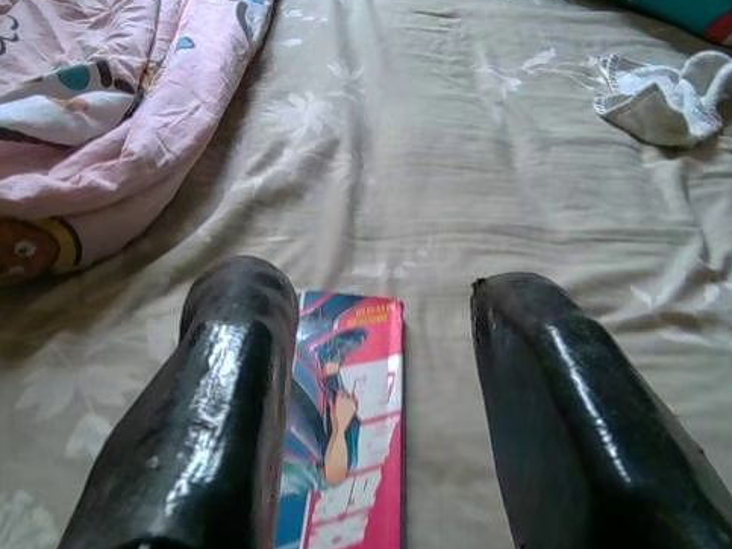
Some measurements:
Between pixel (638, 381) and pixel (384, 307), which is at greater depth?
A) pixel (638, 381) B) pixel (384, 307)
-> B
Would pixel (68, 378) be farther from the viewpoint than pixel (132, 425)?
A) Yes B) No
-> A
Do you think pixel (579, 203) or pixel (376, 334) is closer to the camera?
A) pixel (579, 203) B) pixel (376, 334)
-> B
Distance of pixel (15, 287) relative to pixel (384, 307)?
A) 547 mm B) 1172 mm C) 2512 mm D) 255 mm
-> D
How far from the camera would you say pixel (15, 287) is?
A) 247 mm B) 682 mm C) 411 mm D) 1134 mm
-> C
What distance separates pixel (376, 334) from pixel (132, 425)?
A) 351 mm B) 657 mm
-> A
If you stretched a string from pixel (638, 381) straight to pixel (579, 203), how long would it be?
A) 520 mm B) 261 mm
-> A
